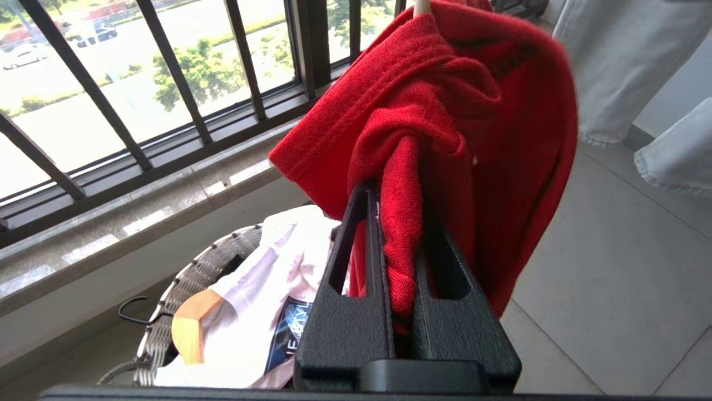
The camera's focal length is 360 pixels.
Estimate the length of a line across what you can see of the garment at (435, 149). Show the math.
Physical span ≈ 10.5 cm
Edges: (349, 69), (536, 243)
Span in pixels = √((536 − 349)² + (243 − 69)²) = 255 px
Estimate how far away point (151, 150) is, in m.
0.732
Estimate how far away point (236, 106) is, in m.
0.819
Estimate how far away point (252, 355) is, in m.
0.536
